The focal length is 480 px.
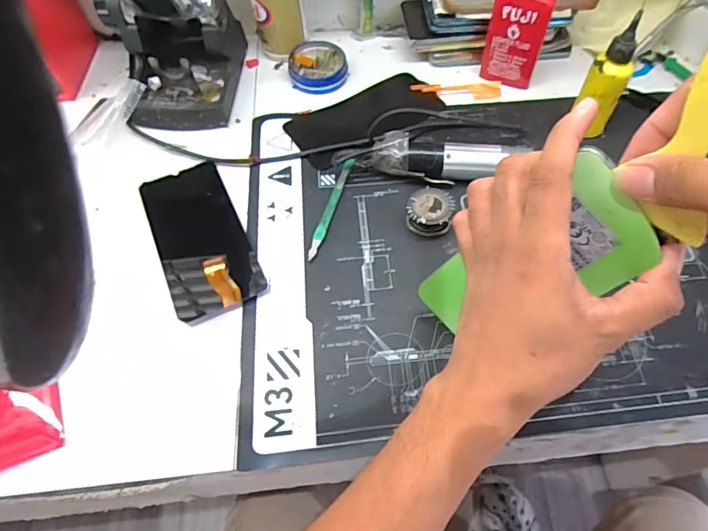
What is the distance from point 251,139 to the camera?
488 mm

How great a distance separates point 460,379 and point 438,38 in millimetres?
395

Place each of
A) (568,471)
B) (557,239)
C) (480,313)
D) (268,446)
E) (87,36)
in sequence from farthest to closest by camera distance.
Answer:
(568,471), (87,36), (268,446), (480,313), (557,239)

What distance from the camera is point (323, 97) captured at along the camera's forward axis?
517mm

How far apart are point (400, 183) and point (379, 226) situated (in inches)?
2.02

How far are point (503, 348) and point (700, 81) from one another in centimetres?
15.0

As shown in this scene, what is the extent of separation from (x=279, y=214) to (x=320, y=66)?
19.5cm

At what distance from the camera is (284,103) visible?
51.0 centimetres

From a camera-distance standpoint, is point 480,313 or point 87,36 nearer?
point 480,313

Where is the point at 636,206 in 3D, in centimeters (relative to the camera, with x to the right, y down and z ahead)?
(14.5, -3.0, 23.4)

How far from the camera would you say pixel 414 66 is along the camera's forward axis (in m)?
0.529

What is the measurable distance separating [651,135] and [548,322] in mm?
102

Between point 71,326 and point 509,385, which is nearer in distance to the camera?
point 71,326

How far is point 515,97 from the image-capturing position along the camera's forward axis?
50.2 centimetres

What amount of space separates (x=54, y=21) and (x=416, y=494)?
0.546m

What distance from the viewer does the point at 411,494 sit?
0.254 metres

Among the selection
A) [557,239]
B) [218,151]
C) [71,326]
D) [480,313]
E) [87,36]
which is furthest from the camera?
[87,36]

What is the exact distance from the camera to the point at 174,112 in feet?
1.555

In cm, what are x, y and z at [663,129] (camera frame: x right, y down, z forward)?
(14.6, -6.4, 21.3)

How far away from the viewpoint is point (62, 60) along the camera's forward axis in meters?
0.514

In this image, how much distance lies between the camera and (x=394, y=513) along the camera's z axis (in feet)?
0.832

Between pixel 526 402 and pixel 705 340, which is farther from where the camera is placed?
pixel 705 340

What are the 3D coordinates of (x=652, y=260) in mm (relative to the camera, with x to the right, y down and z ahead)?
(153, -3, 232)
